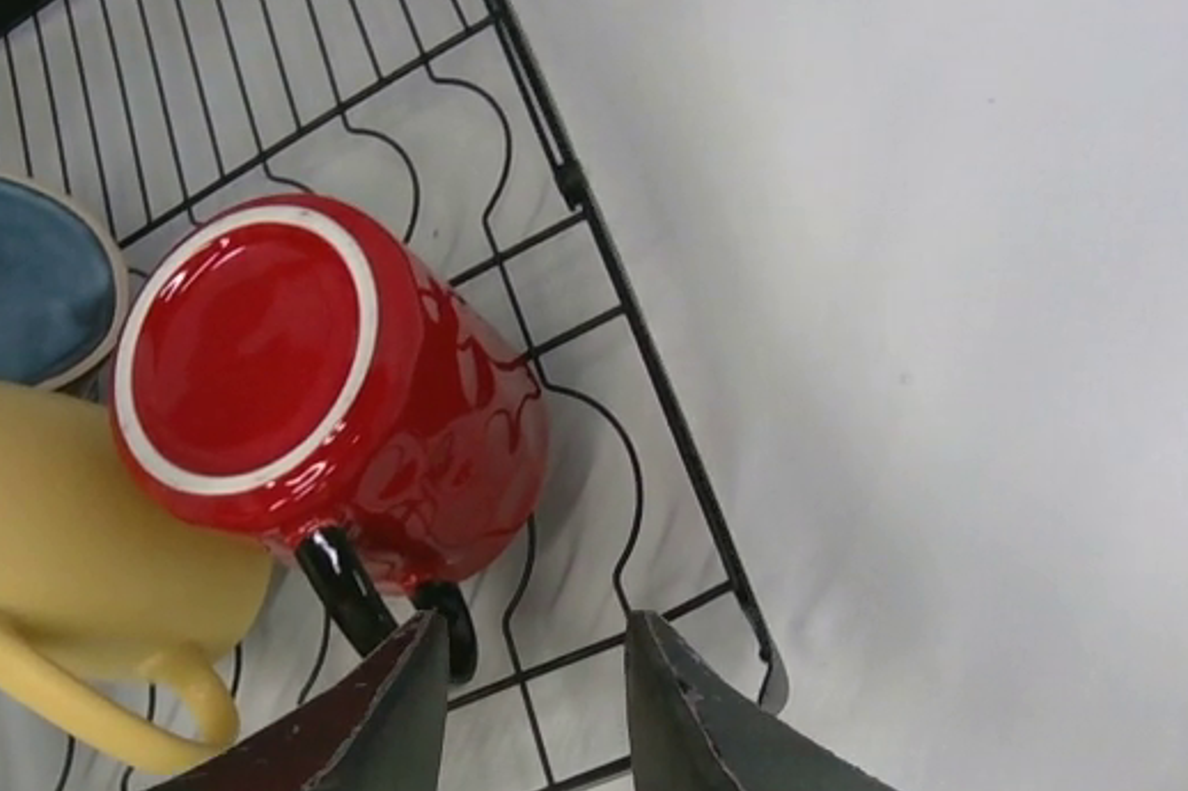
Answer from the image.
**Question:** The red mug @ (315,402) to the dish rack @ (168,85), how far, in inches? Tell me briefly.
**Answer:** A string stretched from the red mug @ (315,402) to the dish rack @ (168,85) would measure 10.5 in.

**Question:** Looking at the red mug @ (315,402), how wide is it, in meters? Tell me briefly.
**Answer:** The width across the red mug @ (315,402) works out to 0.071 m.

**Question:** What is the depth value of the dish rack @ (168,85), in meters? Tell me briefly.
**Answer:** Looking through the camera, the dish rack @ (168,85) is about 0.376 m away.

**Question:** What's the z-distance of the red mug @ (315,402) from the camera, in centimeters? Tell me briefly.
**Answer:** The red mug @ (315,402) sits 19.0 cm from the camera.

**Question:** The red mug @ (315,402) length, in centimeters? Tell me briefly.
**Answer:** Measured end to end, the red mug @ (315,402) is approximately 11.1 cm.

